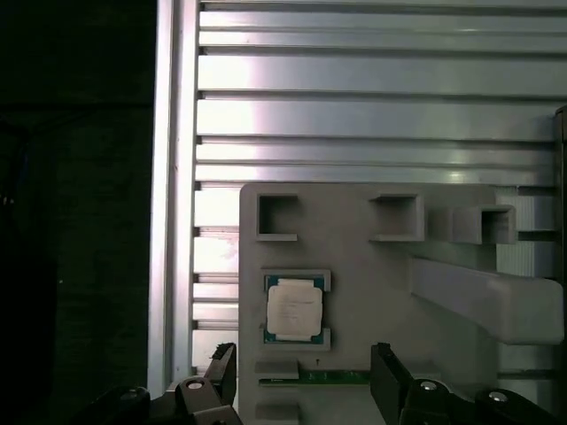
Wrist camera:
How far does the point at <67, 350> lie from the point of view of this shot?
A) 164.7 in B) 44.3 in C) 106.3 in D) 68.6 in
B) 44.3 in
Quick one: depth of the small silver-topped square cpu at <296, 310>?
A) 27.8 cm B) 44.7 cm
A) 27.8 cm
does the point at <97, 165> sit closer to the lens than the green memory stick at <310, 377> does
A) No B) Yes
A) No
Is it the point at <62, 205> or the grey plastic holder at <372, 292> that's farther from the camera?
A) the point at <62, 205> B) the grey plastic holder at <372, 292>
A) the point at <62, 205>
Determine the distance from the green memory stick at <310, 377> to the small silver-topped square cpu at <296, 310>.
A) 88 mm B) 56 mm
B) 56 mm
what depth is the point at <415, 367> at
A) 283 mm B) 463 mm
A) 283 mm
